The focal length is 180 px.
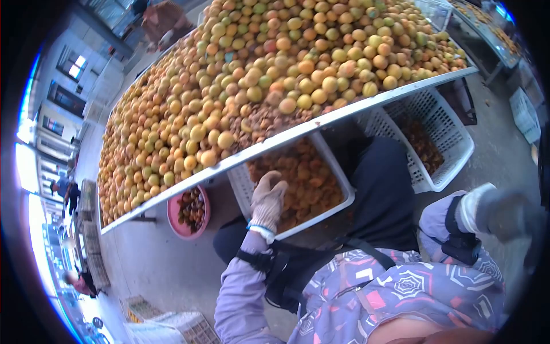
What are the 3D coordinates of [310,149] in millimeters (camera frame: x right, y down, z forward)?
(111, -72, 764)

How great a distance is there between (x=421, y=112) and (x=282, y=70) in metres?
0.733

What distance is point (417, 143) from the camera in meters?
0.708

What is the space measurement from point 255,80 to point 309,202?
444 mm

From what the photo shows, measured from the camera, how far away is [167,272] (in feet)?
3.191

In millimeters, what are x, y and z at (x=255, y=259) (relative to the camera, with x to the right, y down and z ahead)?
(-54, 173, 291)

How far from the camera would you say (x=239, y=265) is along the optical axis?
0.277 m

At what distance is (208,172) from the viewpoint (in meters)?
0.452

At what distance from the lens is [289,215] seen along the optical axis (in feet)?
2.184

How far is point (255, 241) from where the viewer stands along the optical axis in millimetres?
304

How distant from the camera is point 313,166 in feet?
2.244

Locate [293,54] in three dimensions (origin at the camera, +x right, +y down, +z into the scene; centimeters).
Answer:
(2.4, -33.7, 45.6)

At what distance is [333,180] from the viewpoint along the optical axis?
67.0 centimetres

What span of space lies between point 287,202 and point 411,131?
2.316 ft

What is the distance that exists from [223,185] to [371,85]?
77.2 centimetres

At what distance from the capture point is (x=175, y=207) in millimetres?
943

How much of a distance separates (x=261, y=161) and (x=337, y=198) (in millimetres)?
380
